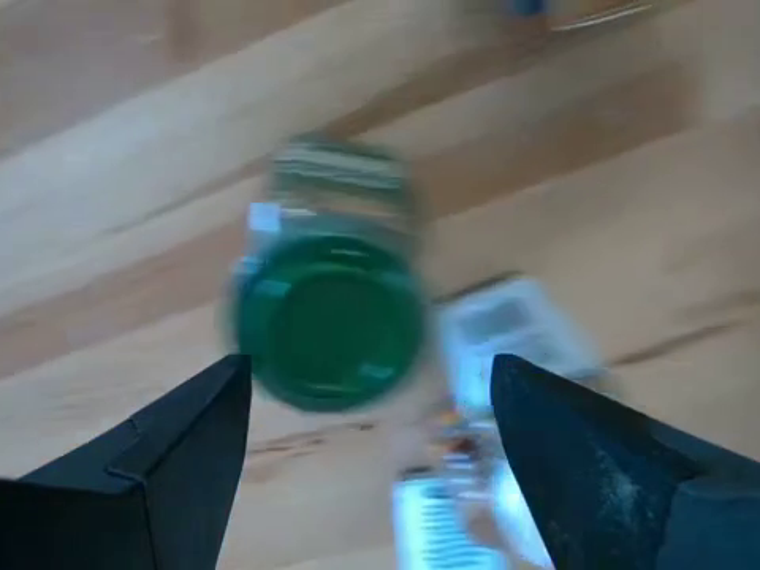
Question: Sideways adjustment for the green-lidded jar at [328, 323] (centimetres)?
Answer: Left: 1.0 centimetres

Question: I'd like to know the vertical offset, gripper frame, from my fingers' line to the green-lidded jar at [328, 323]. (in centimetres)
Answer: Up: 0.9 centimetres

